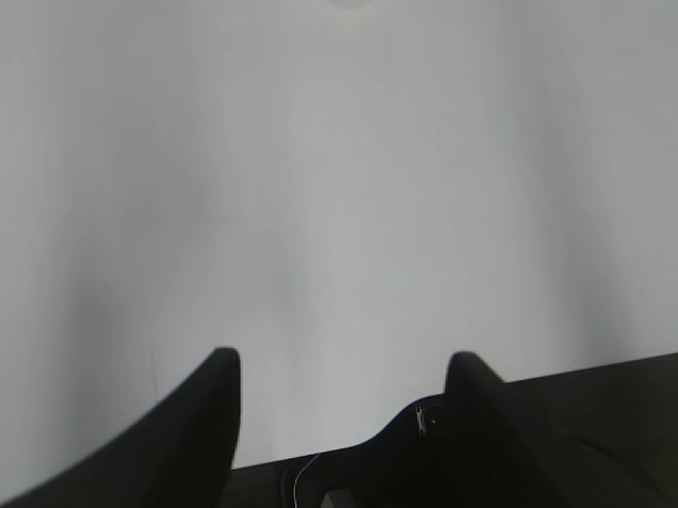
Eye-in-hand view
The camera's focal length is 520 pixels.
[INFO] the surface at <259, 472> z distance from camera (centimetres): 38.5
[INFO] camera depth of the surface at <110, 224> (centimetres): 39.4
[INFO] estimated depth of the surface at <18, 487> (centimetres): 35.8
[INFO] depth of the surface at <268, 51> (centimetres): 42.9
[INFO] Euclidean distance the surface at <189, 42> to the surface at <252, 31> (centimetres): 5.2
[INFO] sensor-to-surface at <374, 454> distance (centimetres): 38.3
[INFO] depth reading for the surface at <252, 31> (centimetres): 43.1
